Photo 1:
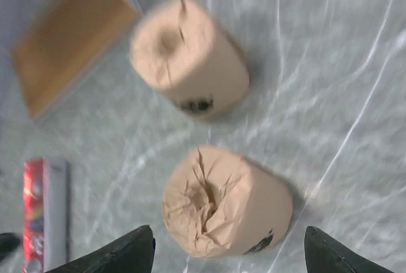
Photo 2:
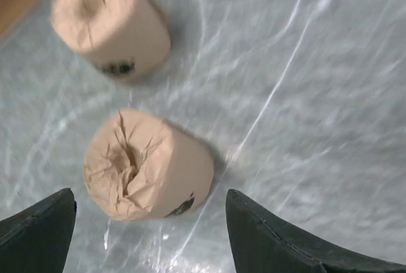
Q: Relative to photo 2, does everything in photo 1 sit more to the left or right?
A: Right.
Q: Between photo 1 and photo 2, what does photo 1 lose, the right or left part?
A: Right.
